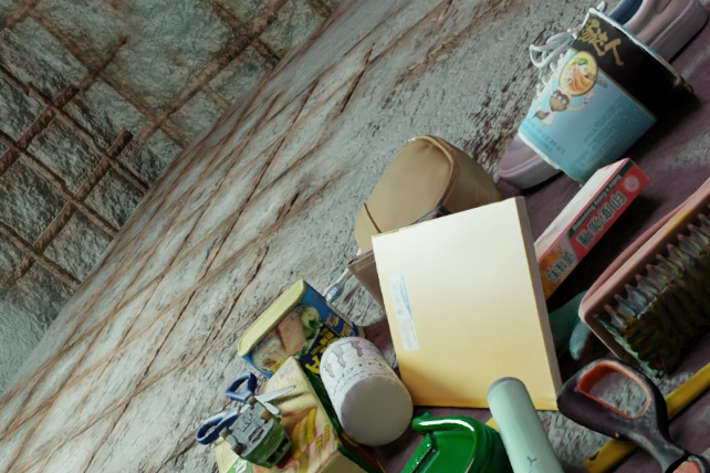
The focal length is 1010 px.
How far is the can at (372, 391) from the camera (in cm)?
84.9
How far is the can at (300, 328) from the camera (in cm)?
101.8
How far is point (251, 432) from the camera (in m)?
0.79
